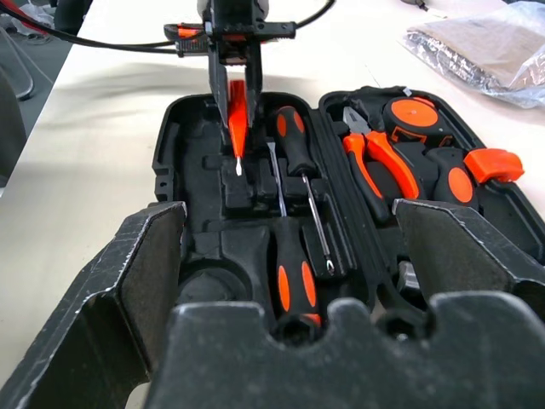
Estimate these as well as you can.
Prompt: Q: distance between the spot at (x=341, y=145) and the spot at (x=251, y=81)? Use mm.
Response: About 95 mm

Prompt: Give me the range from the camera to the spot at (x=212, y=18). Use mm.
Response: About 258 mm

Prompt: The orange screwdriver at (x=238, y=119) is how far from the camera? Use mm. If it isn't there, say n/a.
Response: About 288 mm

